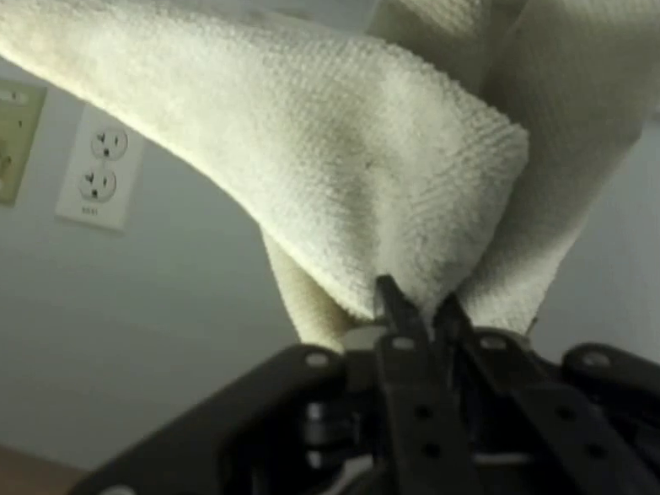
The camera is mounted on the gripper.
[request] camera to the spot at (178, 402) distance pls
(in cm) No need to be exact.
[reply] 53 cm
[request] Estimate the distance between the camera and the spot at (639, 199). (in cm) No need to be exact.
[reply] 53 cm
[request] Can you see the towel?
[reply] yes
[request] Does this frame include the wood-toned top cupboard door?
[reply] no
